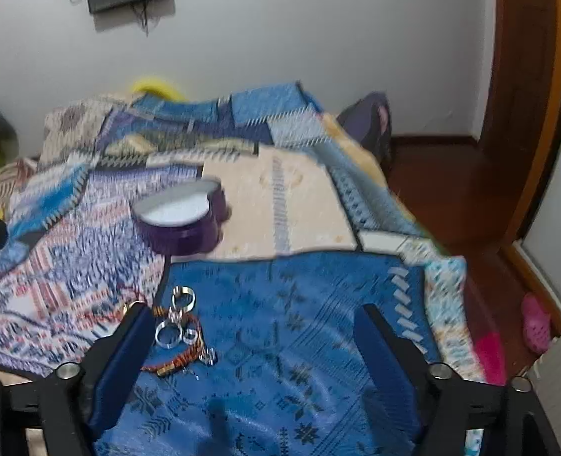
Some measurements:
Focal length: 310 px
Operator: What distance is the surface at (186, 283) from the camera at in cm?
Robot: 24.2
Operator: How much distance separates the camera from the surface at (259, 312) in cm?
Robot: 20.9
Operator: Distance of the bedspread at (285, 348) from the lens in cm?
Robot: 18.4
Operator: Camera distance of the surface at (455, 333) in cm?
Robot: 20.3
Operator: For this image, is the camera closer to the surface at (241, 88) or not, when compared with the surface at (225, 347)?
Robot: nope
